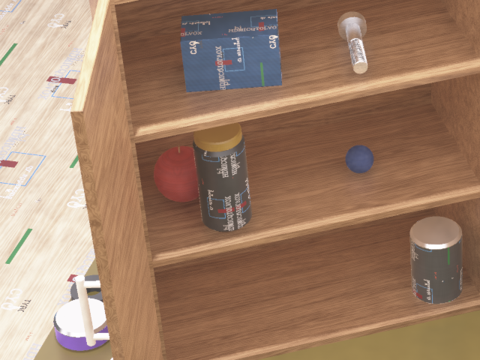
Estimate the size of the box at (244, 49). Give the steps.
True size ~ 12.5 cm
Edge pixels: (182, 54), (279, 47)
Size in the image = sqrt((279 - 182)**2 + (54 - 47)**2) = 97 px
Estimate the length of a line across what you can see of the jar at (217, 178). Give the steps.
True size ~ 6.7 cm
Edge pixels: (197, 181), (247, 175)
Size in the image = sqrt((247 - 197)**2 + (181 - 175)**2) = 50 px
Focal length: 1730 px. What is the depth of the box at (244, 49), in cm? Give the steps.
Depth = focal length * true size / size in the image = 1730 * 12.5 / 97 = 222.9 cm
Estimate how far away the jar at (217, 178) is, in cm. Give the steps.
Depth = focal length * true size / size in the image = 1730 * 6.7 / 50 = 231.8 cm
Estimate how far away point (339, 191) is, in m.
2.394
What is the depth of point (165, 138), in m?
2.476
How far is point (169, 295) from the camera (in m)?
2.562
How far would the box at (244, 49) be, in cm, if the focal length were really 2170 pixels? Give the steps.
Depth = focal length * true size / size in the image = 2170 * 12.5 / 97 = 279.6 cm
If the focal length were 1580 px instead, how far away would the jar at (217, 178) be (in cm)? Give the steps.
Depth = focal length * true size / size in the image = 1580 * 6.7 / 50 = 211.7 cm
